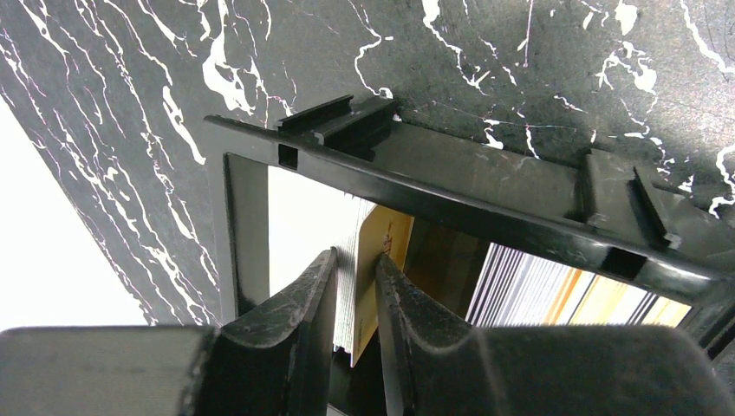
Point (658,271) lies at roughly 0.083 meters from the camera.
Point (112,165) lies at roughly 0.299 meters from the camera.
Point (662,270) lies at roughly 0.082 meters from the camera.
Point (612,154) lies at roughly 0.140 meters from the camera.
